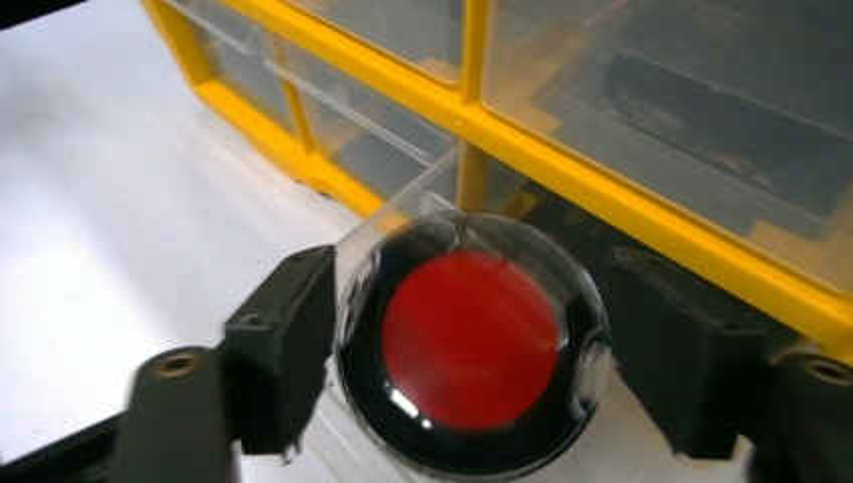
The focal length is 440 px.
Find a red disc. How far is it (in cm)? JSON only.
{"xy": [469, 329], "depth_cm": 8.5}
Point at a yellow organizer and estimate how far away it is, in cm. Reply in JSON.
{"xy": [719, 180], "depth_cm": 10.8}
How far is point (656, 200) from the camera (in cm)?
12.1
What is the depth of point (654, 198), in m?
0.121
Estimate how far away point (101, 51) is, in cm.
40.6
